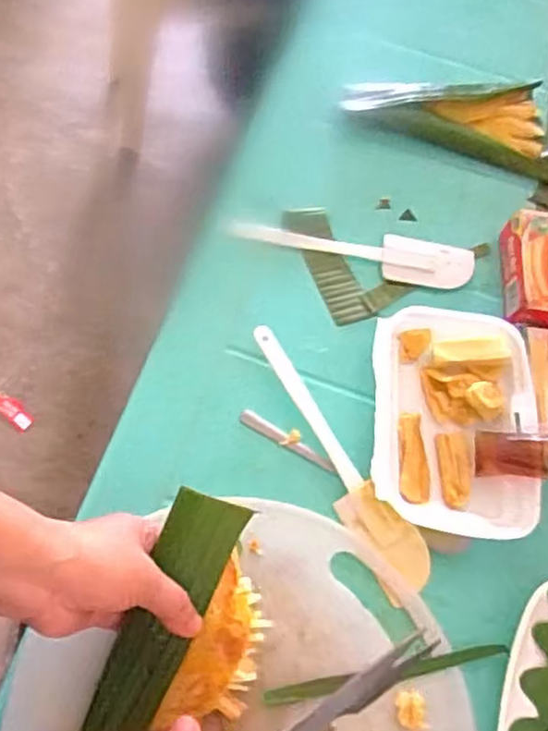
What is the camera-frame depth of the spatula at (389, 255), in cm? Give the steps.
Edge pixels: (229, 226), (473, 274)
Real size across the view ≈ 22.8 cm
Size in the image = √((473 - 229)² + (274 - 226)²) = 249 px
Focal length ≈ 680 px
Depth = focal length · real size / size in the image = 680 · 22.8 / 249 = 62.3 cm
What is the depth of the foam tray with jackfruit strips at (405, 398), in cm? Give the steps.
Edge pixels: (456, 310), (456, 535)
Real size across the view ≈ 17.9 cm
Size in the image = 535 - 310 = 225 px
Depth = focal length · real size / size in the image = 680 · 17.9 / 225 = 54.1 cm
